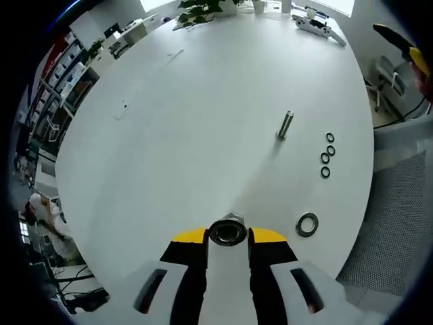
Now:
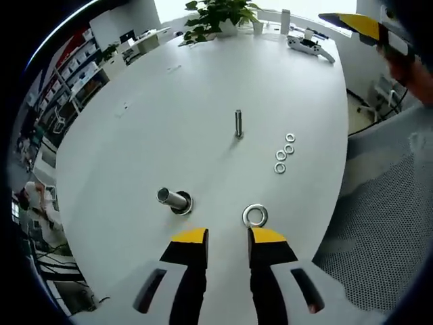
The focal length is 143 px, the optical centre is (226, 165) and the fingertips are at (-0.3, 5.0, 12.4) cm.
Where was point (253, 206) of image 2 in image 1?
[306, 214]
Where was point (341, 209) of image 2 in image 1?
[369, 210]
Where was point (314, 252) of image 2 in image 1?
[346, 258]
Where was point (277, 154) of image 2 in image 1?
[321, 156]
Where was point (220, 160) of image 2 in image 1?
[266, 167]
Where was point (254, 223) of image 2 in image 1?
[305, 231]
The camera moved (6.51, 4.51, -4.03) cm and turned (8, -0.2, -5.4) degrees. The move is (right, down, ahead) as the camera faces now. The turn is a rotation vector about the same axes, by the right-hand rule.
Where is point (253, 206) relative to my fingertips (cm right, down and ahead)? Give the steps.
Match in image 1: (306, 214)
Lens distortion: too large to triangulate
Depth by eye: about 20.0 cm
Right of the camera: about 3.9 cm
Down from the camera: about 6.0 cm
Offset = (right, down, depth) - fingertips = (3.9, 6.0, 20.0) - (-0.3, 5.0, 12.4) = (4.2, 1.0, 7.6) cm
If I closed now, would that point be between the fingertips? no
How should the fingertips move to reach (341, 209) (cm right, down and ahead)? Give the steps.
Match in image 1: (369, 210)
Lens distortion: too large to triangulate
Depth by eye: about 18.6 cm
Right of the camera: about 20.6 cm
Down from the camera: about 8.0 cm
Offset = (right, down, depth) - fingertips = (20.6, 8.0, 18.6) - (-0.3, 5.0, 12.4) = (20.9, 3.0, 6.2) cm
If I closed now, would that point be between the fingertips? no
